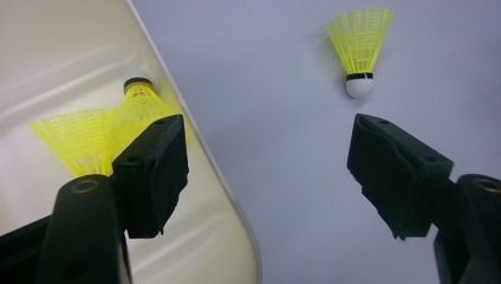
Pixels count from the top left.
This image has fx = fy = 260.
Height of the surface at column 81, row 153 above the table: 3.8 cm
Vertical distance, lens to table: 24.7 cm
